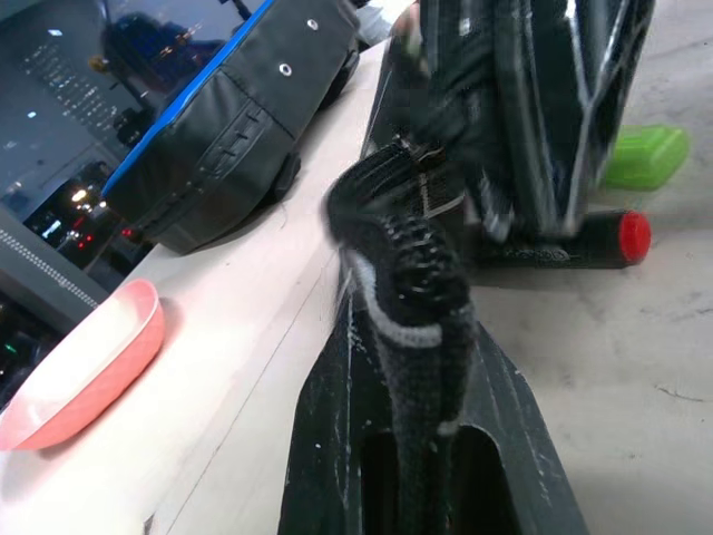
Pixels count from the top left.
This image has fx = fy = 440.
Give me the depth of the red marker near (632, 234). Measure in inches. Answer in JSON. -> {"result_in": 5.8}
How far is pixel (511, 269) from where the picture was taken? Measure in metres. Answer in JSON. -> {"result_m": 0.185}
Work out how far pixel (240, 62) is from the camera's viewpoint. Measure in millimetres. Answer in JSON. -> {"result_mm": 399}
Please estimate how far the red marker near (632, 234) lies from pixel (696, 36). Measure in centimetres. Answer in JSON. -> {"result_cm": 15.3}
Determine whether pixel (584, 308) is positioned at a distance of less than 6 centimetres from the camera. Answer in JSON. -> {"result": false}
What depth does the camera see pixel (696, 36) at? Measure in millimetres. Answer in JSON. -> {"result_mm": 222}
